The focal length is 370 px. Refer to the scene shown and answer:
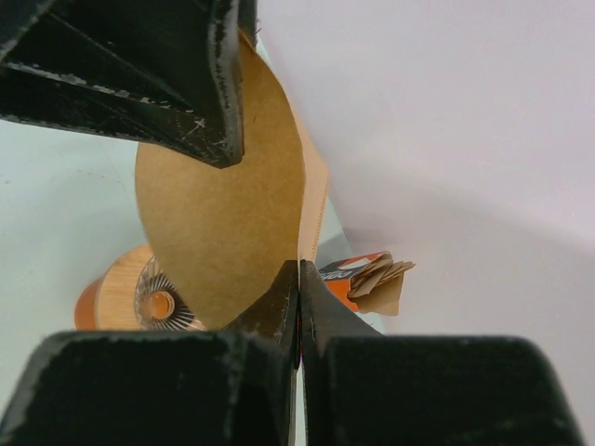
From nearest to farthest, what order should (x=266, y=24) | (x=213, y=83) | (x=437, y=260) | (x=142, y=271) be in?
(x=213, y=83) < (x=142, y=271) < (x=437, y=260) < (x=266, y=24)

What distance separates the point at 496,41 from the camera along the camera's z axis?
1.682ft

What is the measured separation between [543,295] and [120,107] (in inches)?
26.50

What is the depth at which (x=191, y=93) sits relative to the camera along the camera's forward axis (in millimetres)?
96

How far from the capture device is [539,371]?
0.106 feet

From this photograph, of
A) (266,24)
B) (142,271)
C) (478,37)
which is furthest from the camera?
(266,24)

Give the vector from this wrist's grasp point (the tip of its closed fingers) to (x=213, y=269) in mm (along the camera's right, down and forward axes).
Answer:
(-35, 2, 1)

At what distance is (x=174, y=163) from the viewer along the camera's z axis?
156mm

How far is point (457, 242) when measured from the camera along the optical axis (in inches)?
25.38

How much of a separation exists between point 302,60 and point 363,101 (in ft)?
0.52

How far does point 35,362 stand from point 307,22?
30.03 inches

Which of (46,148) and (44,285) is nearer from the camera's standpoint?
(44,285)

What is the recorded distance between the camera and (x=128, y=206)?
1.559 feet

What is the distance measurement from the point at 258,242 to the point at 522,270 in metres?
0.59

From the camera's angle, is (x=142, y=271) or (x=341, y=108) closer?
(x=142, y=271)

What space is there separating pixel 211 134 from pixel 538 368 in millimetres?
105

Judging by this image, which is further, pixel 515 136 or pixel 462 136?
pixel 462 136

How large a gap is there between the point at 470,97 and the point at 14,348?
2.189ft

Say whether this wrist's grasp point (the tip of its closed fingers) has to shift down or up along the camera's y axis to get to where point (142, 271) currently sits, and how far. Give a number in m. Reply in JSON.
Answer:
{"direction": "down", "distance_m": 0.025}

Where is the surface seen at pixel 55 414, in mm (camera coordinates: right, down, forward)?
(-21, 16, 30)

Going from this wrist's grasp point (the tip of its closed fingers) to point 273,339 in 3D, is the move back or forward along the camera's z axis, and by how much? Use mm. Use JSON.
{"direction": "back", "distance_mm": 77}

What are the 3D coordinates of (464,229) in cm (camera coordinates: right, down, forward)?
(28.3, 0.8, 63.0)

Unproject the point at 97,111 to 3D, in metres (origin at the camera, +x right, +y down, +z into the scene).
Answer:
(-0.058, -0.033, 0.103)

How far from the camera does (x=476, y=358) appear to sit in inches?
1.29

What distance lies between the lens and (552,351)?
60.6 centimetres

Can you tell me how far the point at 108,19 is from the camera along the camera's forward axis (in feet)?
0.25

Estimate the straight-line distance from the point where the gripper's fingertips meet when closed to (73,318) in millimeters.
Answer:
369
